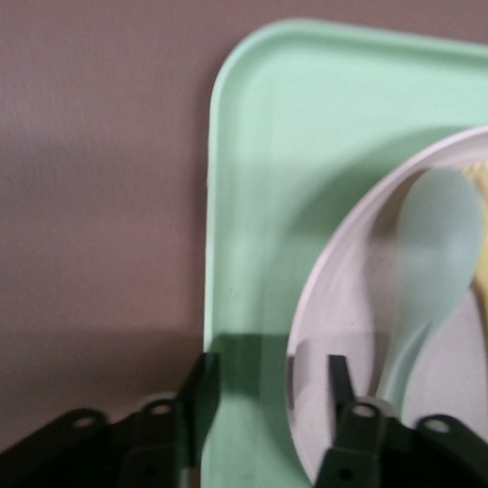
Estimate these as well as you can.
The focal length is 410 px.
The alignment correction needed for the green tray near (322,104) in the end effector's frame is one inch right and four inches up.
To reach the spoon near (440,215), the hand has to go right.
